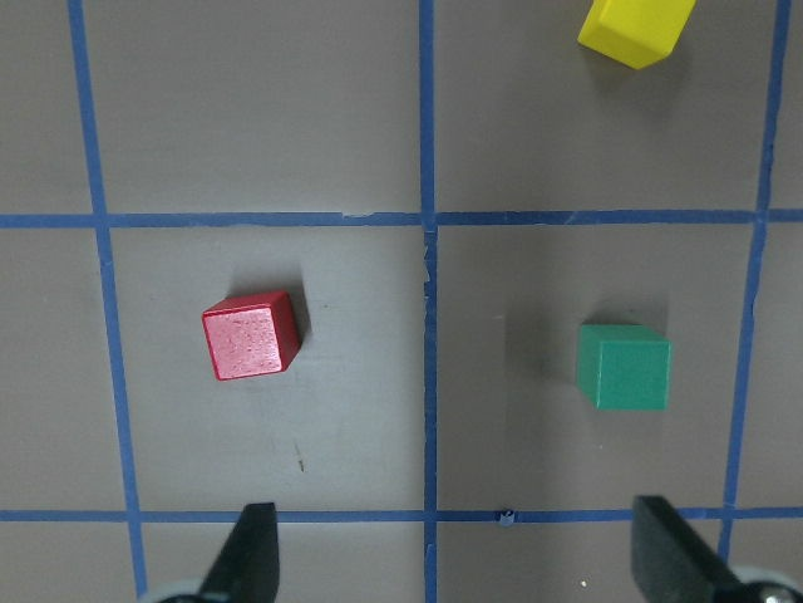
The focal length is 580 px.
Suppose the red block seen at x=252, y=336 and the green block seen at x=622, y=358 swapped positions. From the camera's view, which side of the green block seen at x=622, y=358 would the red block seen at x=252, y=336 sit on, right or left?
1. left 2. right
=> 2
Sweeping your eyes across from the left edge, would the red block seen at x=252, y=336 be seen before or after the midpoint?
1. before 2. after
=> 1
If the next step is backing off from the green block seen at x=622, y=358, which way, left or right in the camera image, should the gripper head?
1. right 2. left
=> 2
